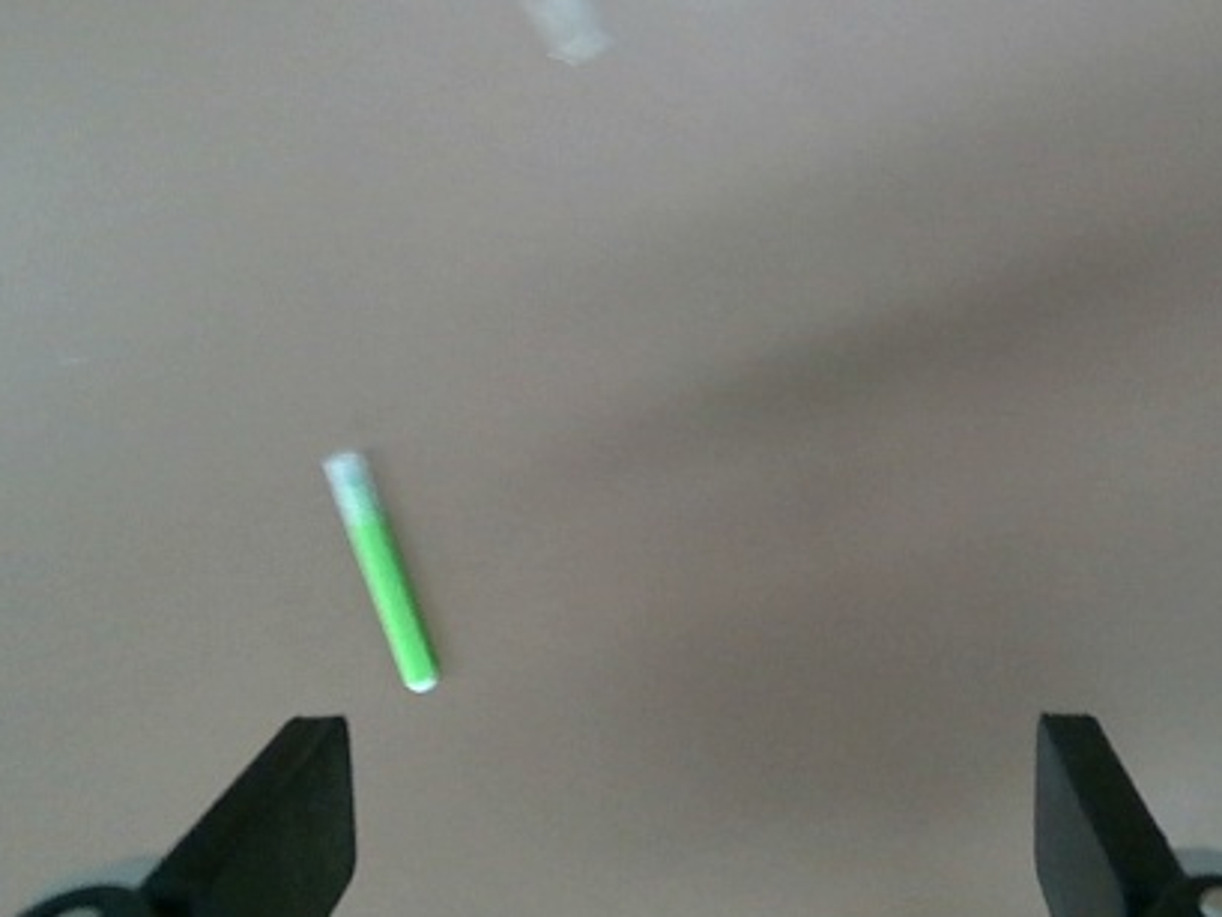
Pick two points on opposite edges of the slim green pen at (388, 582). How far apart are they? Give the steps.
Physical size ~ 11.8 cm
Endpoints: (341, 455), (427, 687)
Size in pixels = sqrt((427 - 341)**2 + (687 - 455)**2) = 247 px
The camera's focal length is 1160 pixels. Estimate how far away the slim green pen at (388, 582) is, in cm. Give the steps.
Depth = focal length * physical size / size in pixels = 1160 * 11.8 / 247 = 55.4 cm
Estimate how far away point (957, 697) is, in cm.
55.5
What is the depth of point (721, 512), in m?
0.538
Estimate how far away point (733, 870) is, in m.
0.572
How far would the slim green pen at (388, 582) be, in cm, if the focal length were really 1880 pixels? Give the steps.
Depth = focal length * physical size / size in pixels = 1880 * 11.8 / 247 = 89.8 cm
